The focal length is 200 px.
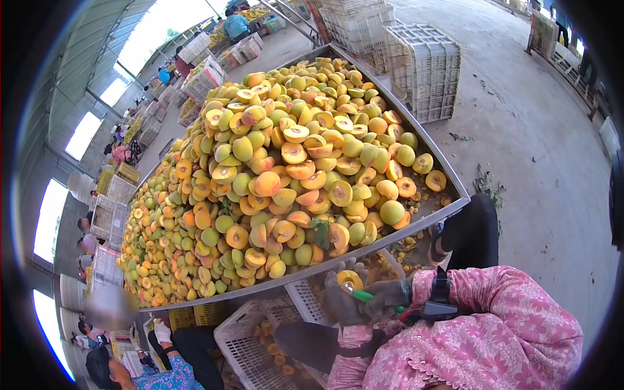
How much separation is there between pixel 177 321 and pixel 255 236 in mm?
1087

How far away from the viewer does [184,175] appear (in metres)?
0.624

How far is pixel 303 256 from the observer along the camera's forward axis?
525 millimetres

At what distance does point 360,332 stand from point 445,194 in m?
0.419

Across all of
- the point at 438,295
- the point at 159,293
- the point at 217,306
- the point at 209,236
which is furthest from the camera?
the point at 217,306

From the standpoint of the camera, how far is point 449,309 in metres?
0.268

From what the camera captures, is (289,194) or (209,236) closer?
(289,194)

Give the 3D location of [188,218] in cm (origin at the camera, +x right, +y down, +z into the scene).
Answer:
(-48.6, 6.1, 61.3)

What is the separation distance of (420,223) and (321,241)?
247 mm

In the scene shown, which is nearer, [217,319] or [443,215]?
[443,215]

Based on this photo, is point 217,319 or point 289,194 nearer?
point 289,194

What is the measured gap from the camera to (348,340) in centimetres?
33.5

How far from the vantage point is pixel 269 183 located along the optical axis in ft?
1.485

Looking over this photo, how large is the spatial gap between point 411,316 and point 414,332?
11.0cm

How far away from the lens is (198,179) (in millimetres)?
566

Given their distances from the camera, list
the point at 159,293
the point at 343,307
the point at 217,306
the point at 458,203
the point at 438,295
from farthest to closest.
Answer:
the point at 217,306 > the point at 159,293 > the point at 458,203 > the point at 343,307 > the point at 438,295

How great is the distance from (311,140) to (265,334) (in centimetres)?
93.2

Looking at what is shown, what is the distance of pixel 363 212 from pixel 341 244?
104mm

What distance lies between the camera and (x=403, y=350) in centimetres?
24.3

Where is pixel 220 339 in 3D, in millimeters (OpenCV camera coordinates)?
(-450, 621, 654)

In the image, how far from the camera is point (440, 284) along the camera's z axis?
0.305 metres

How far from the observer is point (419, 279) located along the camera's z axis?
0.332 meters

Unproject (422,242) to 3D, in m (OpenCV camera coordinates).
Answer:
(0.458, 0.184, 0.807)
